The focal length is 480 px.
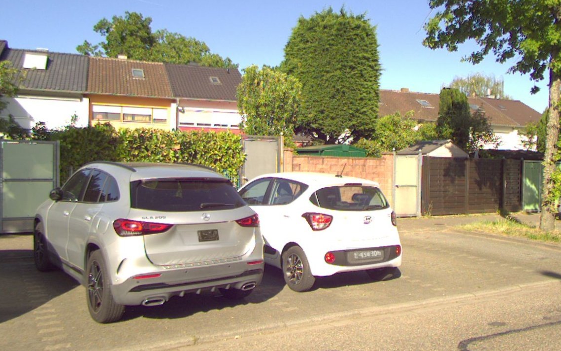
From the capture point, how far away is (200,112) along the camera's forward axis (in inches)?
1199

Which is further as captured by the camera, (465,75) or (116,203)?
(465,75)

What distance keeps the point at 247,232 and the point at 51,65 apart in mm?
28380

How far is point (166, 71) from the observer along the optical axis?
3239cm

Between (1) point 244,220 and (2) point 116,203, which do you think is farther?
(1) point 244,220

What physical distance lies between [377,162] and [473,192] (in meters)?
4.55

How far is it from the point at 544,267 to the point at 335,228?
4472 mm

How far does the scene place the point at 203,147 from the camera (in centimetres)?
1134

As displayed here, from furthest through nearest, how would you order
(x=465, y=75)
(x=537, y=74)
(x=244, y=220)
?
(x=465, y=75) > (x=537, y=74) > (x=244, y=220)

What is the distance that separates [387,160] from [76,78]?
21193 millimetres

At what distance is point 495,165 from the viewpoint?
17.1 m

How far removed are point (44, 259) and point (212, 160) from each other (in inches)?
206

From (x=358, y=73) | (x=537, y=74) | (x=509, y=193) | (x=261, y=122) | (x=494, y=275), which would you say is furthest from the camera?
(x=358, y=73)

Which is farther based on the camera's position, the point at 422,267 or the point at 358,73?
the point at 358,73

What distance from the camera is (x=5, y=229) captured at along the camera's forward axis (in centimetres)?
959

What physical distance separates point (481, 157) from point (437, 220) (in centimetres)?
409

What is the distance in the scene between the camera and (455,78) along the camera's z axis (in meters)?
55.4

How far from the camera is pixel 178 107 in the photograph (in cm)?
3000

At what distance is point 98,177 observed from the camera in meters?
5.27

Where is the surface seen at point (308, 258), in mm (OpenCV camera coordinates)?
(341, 983, 5987)

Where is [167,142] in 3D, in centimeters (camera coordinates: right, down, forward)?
(-255, -71, 1095)

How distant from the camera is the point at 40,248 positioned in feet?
22.7

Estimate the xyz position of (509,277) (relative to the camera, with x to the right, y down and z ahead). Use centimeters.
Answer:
(350, 150, 746)
